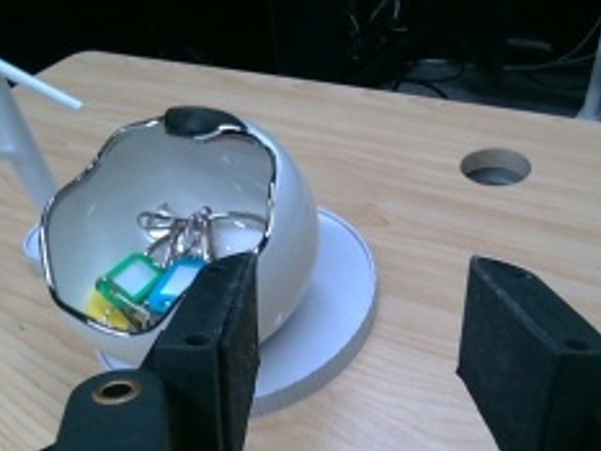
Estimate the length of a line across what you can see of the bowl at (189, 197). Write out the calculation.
Actual size ≈ 13.6 cm
Edge pixels: (43, 259), (314, 204)
Size in the image = √((314 − 43)² + (259 − 204)²) = 277 px
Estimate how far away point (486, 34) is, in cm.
156.6
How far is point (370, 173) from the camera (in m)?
0.423
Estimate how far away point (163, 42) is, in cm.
150.7
